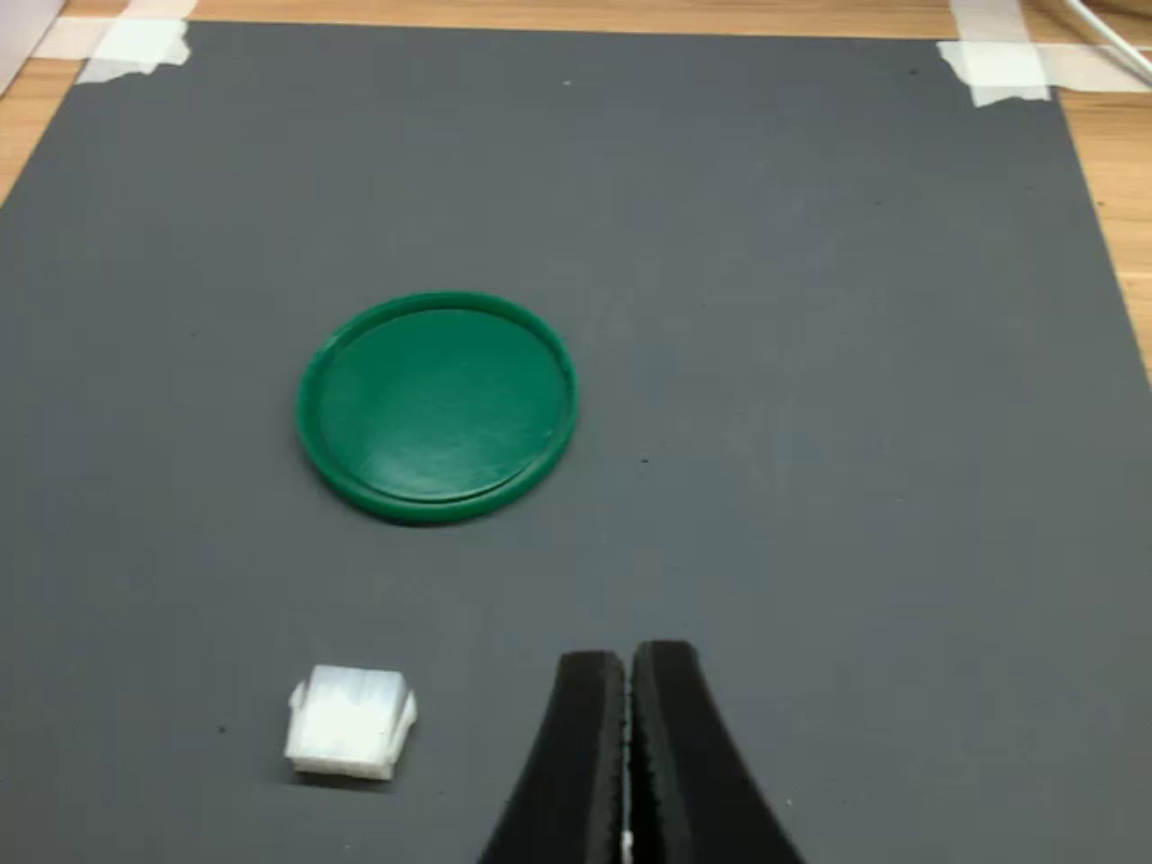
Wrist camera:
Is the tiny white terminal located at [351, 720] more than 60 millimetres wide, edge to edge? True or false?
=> False.
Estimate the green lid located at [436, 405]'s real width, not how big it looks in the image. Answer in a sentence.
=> Width-wise, the green lid located at [436, 405] comes in at 85 millimetres.
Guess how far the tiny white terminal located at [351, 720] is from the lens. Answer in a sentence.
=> Along the camera's viewing axis, the tiny white terminal located at [351, 720] is 266 millimetres out.
